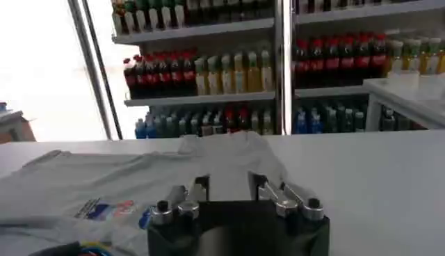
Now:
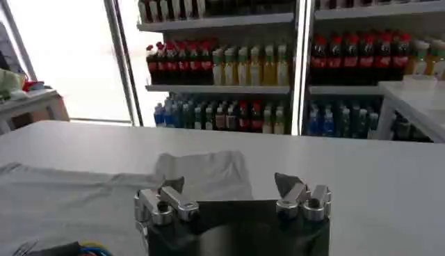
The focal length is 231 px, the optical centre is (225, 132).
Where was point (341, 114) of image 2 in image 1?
[328, 115]
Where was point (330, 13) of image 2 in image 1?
[309, 17]
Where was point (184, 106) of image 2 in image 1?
[167, 119]
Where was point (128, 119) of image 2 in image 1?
[106, 138]
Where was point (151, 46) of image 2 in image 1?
[129, 60]
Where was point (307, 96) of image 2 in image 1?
[294, 100]
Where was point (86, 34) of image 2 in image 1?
[55, 52]
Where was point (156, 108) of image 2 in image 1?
[136, 124]
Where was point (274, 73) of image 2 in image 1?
[259, 79]
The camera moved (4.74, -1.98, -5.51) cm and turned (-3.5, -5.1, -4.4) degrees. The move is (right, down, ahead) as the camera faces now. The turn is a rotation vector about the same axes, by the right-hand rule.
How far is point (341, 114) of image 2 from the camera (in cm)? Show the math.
In image 1: (328, 115)
Lens distortion: small
With the camera's turn undone = (328, 115) rotated by (3.5, 5.1, 4.4) degrees = (356, 109)
Shift in x = 356 - 341 = 15 px
Pixels from centre = 356 - 225 = 131 px
Depth = (focal length · move right - pixels from centre · move ahead) / shift = (231 · 4.74 - 131 · (-5.51)) / 15 = (1094.94 - (-721.81)) / 15 = 1816.75 / 15 = 121.1 cm
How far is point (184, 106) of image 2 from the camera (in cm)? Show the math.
In image 1: (167, 119)
Lens distortion: small
With the camera's turn undone = (167, 119) rotated by (3.5, 5.1, 4.4) degrees = (190, 102)
Shift in x = 190 - 184 = 6 px, too small to triangulate
Estimated depth ≈ 146.4 cm
